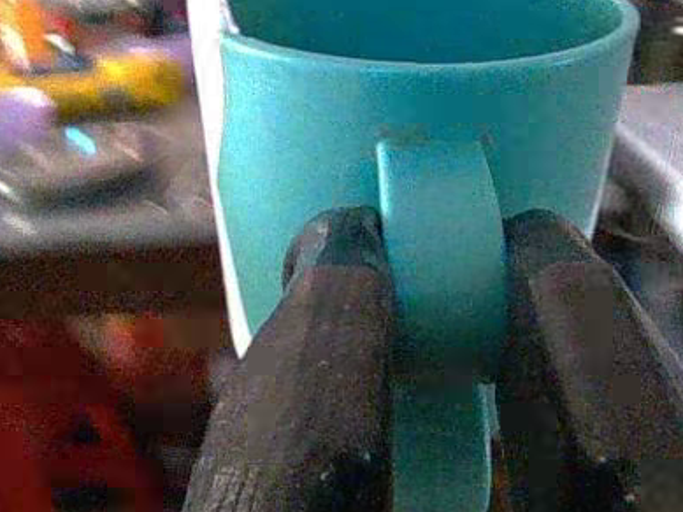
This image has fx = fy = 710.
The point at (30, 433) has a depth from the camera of 859 millimetres.
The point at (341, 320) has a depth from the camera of 69 millimetres.
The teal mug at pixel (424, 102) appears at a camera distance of 90 millimetres.
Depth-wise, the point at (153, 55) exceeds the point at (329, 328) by 764 millimetres.
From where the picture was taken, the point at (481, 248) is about 82 millimetres away.
